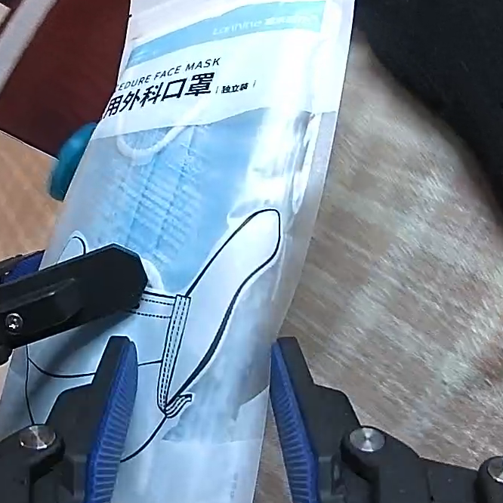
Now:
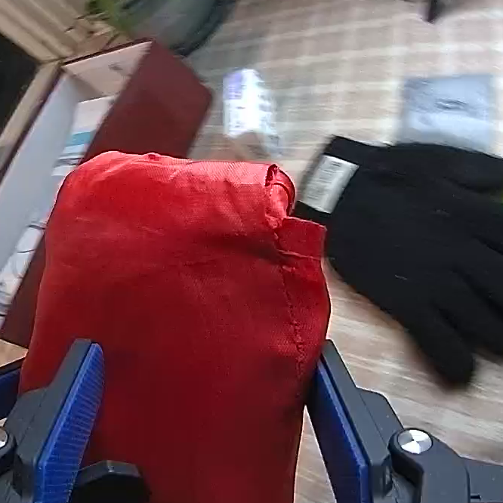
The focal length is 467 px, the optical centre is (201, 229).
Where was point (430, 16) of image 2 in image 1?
out of view
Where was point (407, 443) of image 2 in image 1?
on the gripper
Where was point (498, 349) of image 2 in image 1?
out of view
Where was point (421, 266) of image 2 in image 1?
[492, 58]
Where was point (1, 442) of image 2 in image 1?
on the gripper
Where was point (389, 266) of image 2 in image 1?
[450, 54]
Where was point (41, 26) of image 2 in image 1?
out of view
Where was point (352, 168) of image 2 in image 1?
out of view
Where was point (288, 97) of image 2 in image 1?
out of view
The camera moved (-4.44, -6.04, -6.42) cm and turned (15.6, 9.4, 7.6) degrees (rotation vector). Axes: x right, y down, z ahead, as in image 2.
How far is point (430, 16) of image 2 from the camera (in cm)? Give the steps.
Same point in image 1: out of view, so can't triangulate
Depth ≈ 34.3 cm
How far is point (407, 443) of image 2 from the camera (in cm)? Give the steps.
Same point in image 1: it moves with the camera, so can't triangulate
Depth ≈ 7.3 cm
